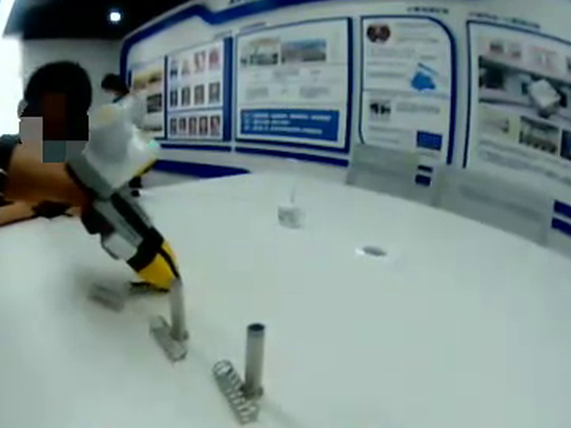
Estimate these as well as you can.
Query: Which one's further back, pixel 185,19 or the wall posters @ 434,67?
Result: Pixel 185,19.
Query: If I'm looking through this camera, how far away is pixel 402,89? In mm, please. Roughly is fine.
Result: Approx. 2050 mm.
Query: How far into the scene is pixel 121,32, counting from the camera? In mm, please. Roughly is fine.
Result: Approx. 4131 mm.
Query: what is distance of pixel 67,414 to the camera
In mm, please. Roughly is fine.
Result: Approx. 155 mm.
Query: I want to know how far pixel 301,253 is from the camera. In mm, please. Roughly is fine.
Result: Approx. 483 mm.
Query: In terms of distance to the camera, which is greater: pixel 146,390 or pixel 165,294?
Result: Pixel 165,294.
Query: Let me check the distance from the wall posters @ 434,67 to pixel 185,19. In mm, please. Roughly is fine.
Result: Approx. 2709 mm.
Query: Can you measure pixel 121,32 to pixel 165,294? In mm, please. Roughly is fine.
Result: Approx. 5327 mm.
